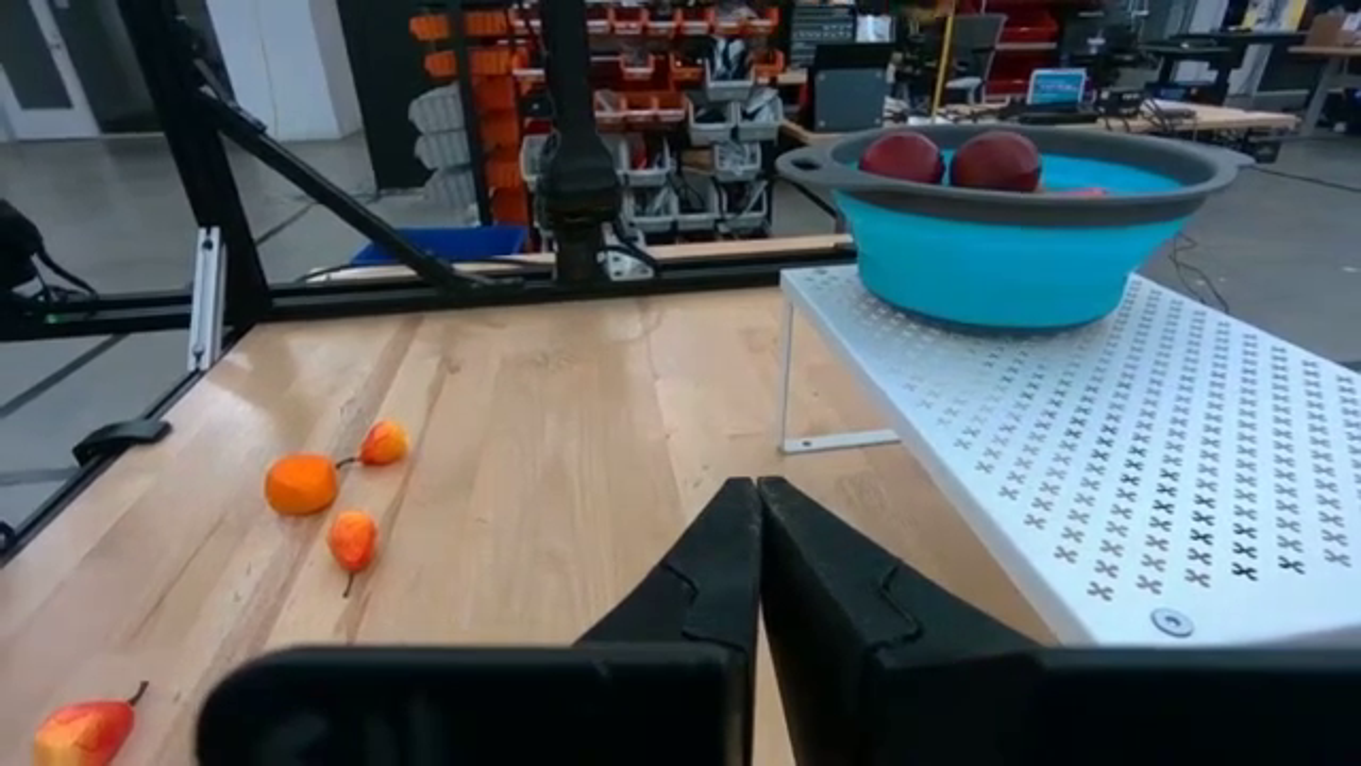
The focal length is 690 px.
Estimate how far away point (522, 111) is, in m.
2.576
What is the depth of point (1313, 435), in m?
0.272
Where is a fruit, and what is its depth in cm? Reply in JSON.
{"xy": [994, 162], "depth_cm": 37.0}
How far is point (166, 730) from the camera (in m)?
0.321
